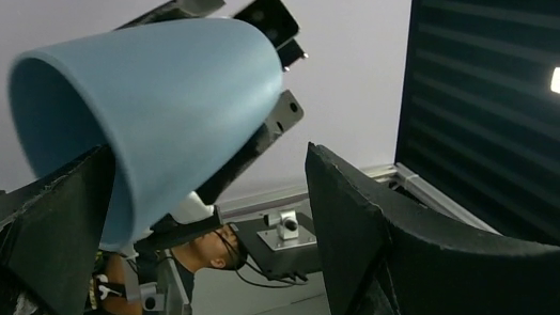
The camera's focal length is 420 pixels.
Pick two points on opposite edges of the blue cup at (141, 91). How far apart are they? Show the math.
True size ≈ 10.2 cm
Opposite edges: (48, 173), (226, 19)
Apparent size = √((226 - 48)² + (173 - 19)²) = 235 px
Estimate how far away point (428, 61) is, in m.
2.76
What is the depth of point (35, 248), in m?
0.09
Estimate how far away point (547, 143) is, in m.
2.19
